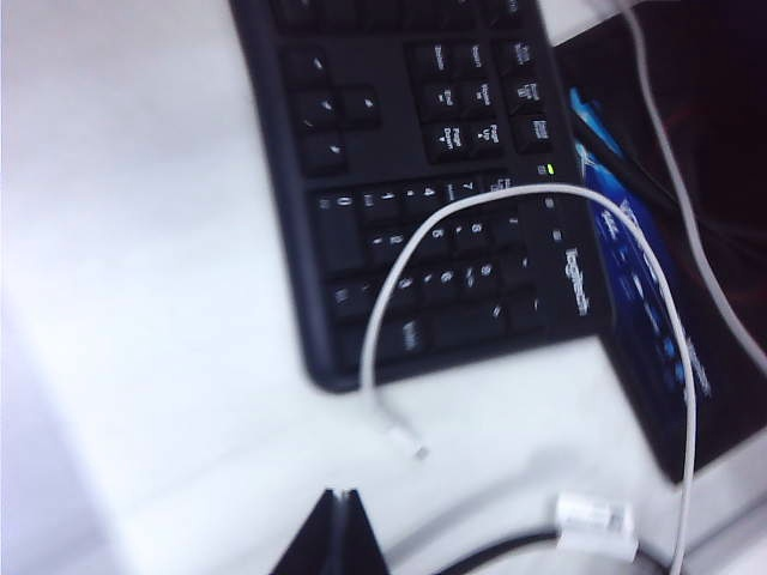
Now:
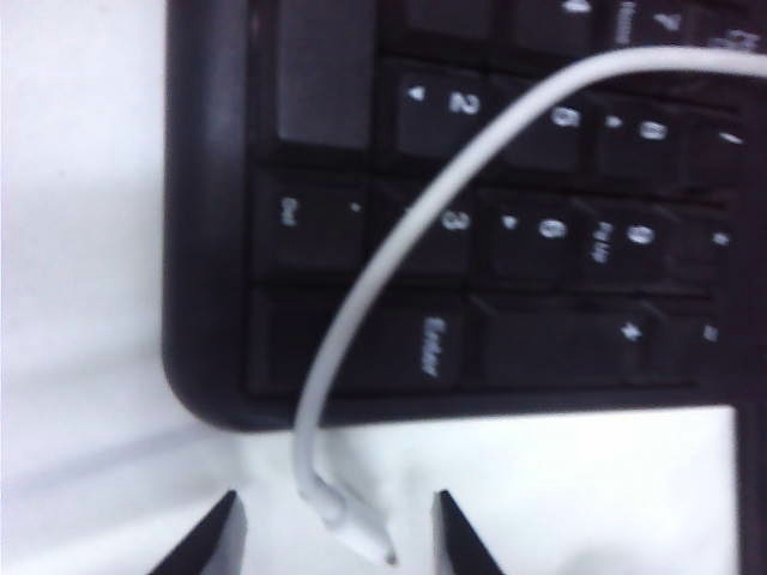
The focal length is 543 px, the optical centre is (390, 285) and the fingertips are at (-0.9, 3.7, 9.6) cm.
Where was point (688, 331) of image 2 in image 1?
[527, 304]
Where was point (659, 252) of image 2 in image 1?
[498, 274]
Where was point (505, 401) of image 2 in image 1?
[451, 354]
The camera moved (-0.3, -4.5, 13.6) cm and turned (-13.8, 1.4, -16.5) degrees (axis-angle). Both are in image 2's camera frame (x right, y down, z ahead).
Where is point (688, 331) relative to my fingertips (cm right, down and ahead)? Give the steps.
In image 1: (527, 304)
Lens distortion: small
With the camera's turn undone = (527, 304) rotated by (13.8, -1.4, 16.5) degrees = (522, 211)
Shift in x = 522 − 688 = -166 px
Pixels from centre = 522 − 390 = 132 px
Depth = (focal length × move right − pixels from centre × move ahead) / shift = (543 × (-0.3) − 132 × 13.6) / (-166) = (-162.9 − 1795.2) / (-166) = -1958.1 / (-166) = 11.8 cm
Right of the camera = (x − centre x) × depth / focal length = (688 − 390) × 11.8 / 543 = 6.5 cm
Down from the camera = (y − centre y) × depth / focal length = (331 − 285) × 11.8 / 543 = 1.0 cm
From the fingertips = (right, down, depth) − fingertips = (6.5, 1.0, 11.8) − (-0.9, 3.7, 9.6) = (7.4, -2.7, 2.2) cm
Would closing now pinch that exact spot? no
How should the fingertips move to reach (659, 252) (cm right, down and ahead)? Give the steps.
In image 1: (498, 274)
Lens distortion: small
With the camera's turn undone = (498, 274) rotated by (13.8, -1.4, 16.5) degrees = (505, 173)
Shift in x = 505 − 659 = -154 px
Pixels from centre = 505 − 390 = 115 px
Depth = (focal length × move right − pixels from centre × move ahead) / shift = (543 × (-0.3) − 115 × 13.6) / (-154) = (-162.9 − 1564) / (-154) = -1726.9 / (-154) = 11.2 cm
Right of the camera = (x − centre x) × depth / focal length = (659 − 390) × 11.2 / 543 = 5.5 cm
Down from the camera = (y − centre y) × depth / focal length = (252 − 285) × 11.2 / 543 = -0.7 cm
From the fingertips = (right, down, depth) − fingertips = (5.5, -0.7, 11.2) − (-0.9, 3.7, 9.6) = (6.4, -4.4, 1.6) cm
Would closing now pinch that exact spot? no
